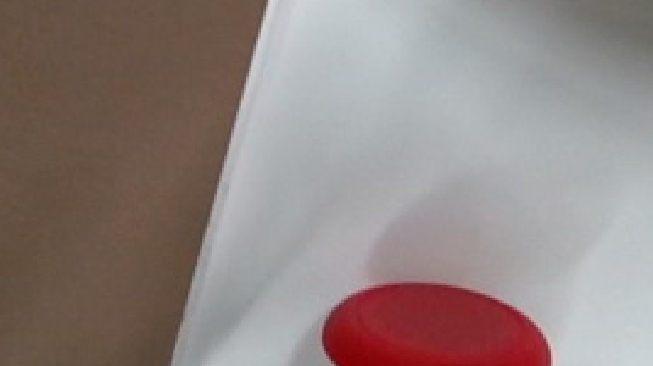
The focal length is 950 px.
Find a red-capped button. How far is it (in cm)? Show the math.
Location: (437, 352)
Edges: (325, 352), (549, 352)
Apparent size = 549 − 325 = 224 px
Physical size ≈ 4.0 cm
Distance = focal length × physical size / apparent size = 950 × 4.0 / 224 = 17.0 cm
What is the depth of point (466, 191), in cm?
18.5
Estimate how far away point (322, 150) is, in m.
0.178
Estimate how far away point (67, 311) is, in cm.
31.5
